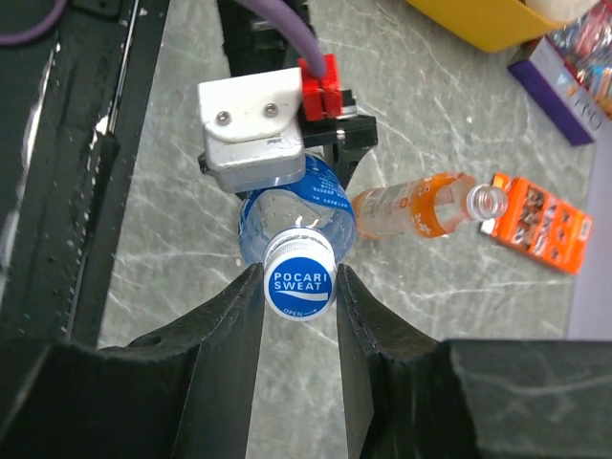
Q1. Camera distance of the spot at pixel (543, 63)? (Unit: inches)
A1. It's 21.9 inches away.

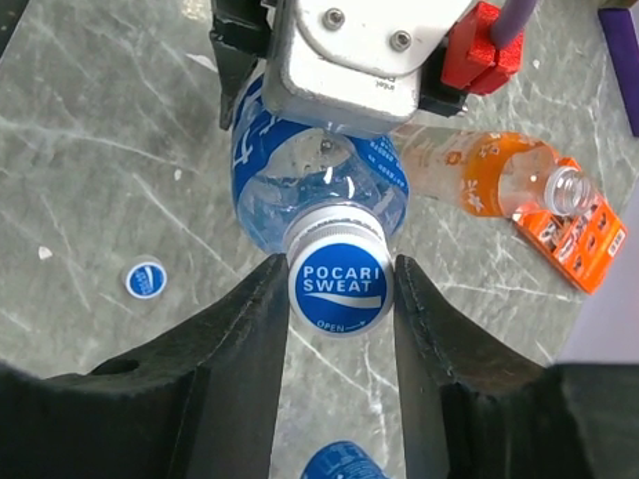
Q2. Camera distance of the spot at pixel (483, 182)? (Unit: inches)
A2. It's 13.5 inches away.

